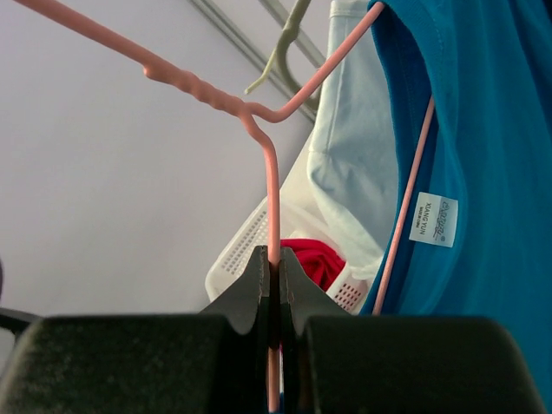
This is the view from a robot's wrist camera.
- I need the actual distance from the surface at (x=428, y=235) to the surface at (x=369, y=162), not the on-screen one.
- 5.8 inches.
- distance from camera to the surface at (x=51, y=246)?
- 28.2 inches.
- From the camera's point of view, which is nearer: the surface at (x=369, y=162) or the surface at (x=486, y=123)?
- The surface at (x=486, y=123).
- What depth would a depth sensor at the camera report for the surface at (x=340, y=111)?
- 12.5 inches.
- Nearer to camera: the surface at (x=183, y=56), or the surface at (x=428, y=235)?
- The surface at (x=428, y=235).
